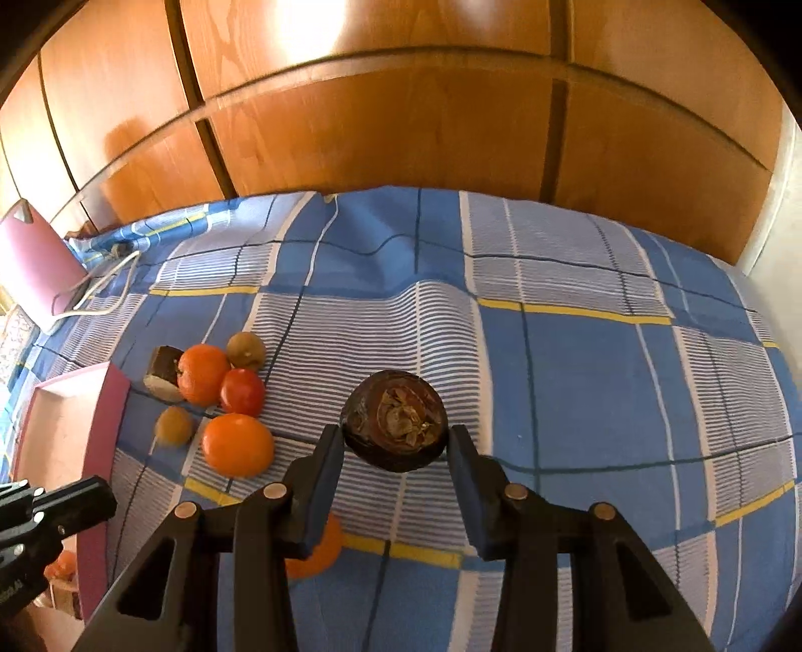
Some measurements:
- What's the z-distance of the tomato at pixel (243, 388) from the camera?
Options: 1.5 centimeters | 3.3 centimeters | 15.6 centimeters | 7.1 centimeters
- 15.6 centimeters
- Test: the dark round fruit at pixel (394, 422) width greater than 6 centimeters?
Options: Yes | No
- No
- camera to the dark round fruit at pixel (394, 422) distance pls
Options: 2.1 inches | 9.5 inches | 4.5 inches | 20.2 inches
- 4.5 inches
